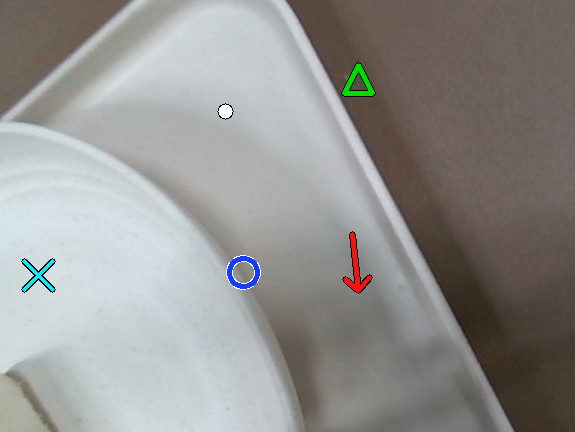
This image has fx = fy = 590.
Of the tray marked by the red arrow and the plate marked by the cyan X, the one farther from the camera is the plate.
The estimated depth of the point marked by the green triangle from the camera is 7 inches.
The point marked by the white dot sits 7 inches from the camera.
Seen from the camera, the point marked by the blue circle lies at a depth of 7 inches.
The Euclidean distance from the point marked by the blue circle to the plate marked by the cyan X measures 3 inches.
